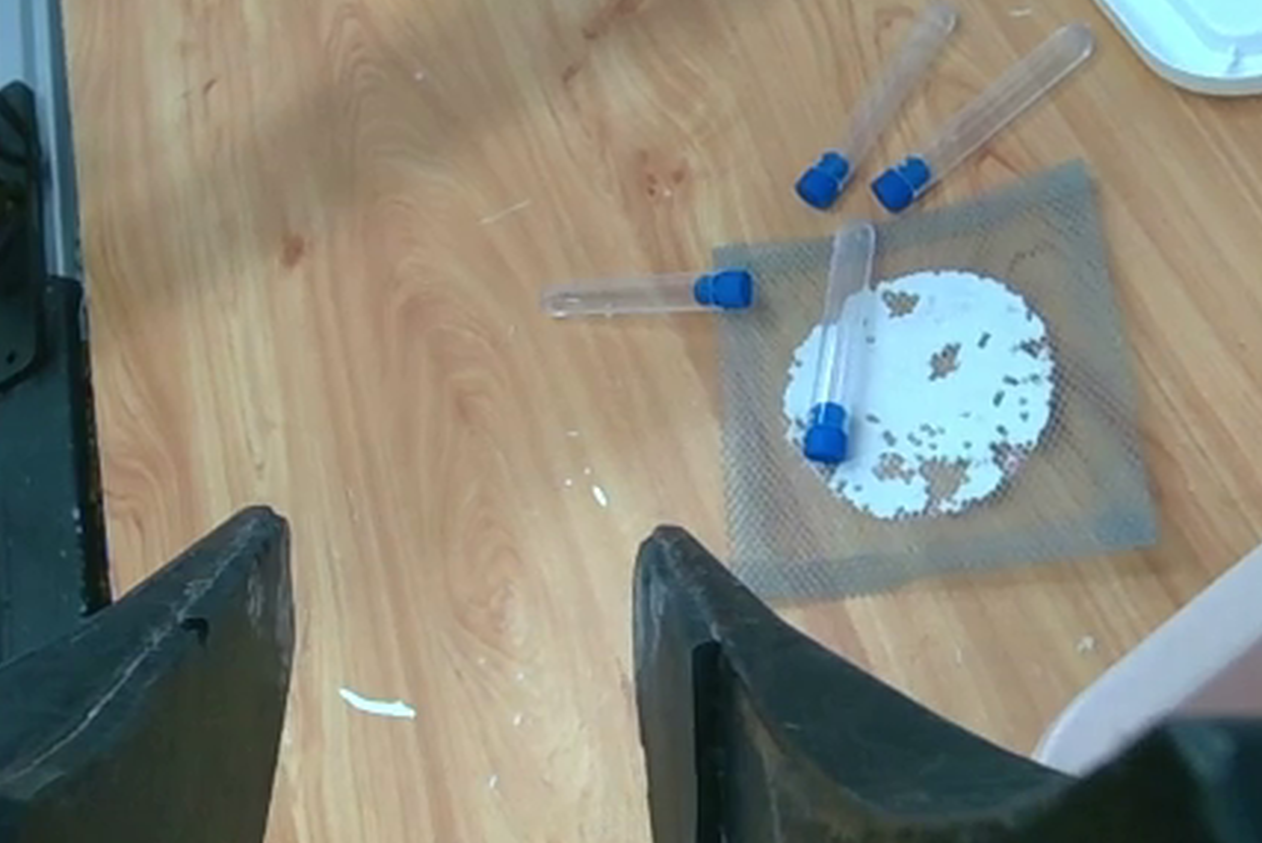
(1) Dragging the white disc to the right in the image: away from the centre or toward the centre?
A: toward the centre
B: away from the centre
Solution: B
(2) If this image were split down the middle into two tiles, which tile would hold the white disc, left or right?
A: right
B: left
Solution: A
